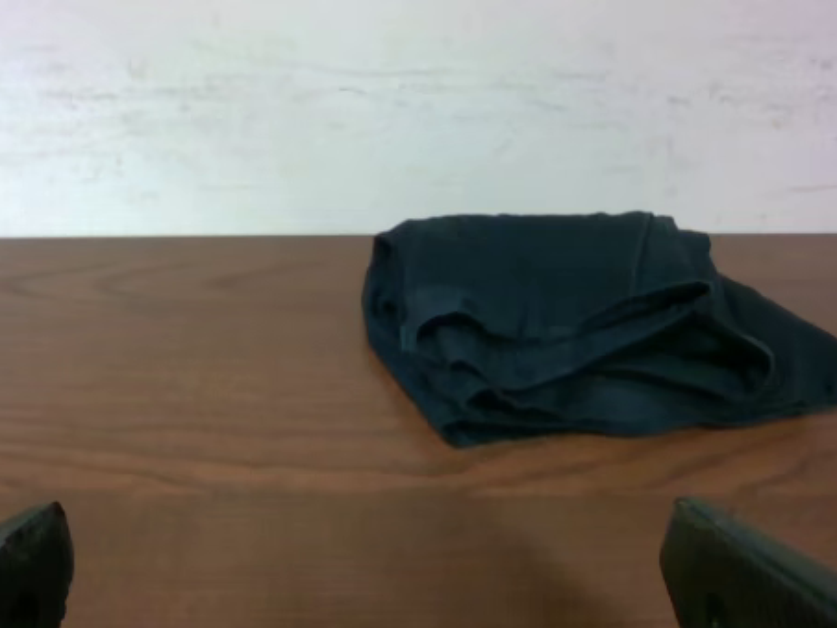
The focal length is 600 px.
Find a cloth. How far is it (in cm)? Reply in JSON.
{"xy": [560, 323], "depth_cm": 39.8}
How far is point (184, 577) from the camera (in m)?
0.28
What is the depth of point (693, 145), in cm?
56.2
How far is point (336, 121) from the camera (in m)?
0.56
